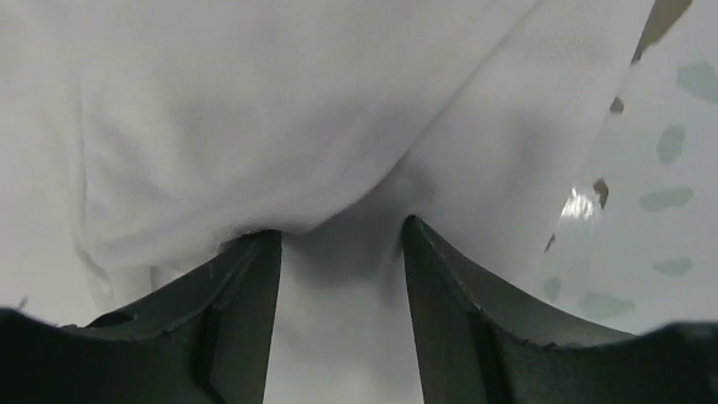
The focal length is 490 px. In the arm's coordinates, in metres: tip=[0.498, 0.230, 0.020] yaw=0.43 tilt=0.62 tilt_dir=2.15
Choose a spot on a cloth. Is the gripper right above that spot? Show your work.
Cloth: at (320, 56)
Going straight down, the gripper lands at: (343, 223)
Error right in the image ≈ -0.007 m
Error up in the image ≈ 0.053 m
Image right, in the arm's axes = (cos(yaw), sin(yaw)) = (cos(0.43), sin(0.43)) = (0.909, 0.417)
Image up, in the arm's axes = (-sin(yaw), cos(yaw)) = (-0.417, 0.909)
Move = error right × image right + error up × image up = -0.007 × (0.909, 0.417) + 0.053 × (-0.417, 0.909) = (-0.028, 0.045) m
Goal = tip + move = (0.498, 0.230) + (-0.028, 0.045) = (0.470, 0.275) m
Distance to move = √((-0.028)² + 0.045²) = 0.053 m
Lined up (within 0.02 m)? 0.053 ≥ 0.02, so no
